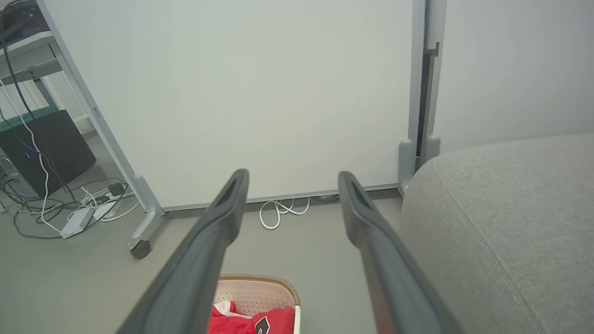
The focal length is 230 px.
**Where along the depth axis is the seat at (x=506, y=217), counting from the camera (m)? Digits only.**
0.254

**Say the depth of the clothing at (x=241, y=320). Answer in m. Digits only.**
0.465

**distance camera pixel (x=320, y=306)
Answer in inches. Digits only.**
21.6

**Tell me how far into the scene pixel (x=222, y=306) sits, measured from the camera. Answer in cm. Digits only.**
49.0

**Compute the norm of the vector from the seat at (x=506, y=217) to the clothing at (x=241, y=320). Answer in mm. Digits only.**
494

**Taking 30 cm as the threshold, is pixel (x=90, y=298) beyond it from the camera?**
Yes

